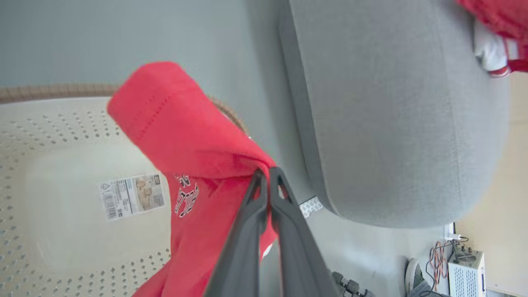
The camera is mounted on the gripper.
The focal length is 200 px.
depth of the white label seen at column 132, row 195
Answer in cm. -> The white label seen at column 132, row 195 sits about 31 centimeters away.
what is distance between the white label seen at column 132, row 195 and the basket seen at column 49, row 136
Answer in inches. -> Somewhere around 5 inches.
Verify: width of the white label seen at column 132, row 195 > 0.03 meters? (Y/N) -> Y
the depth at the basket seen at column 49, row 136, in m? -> About 0.22 meters.
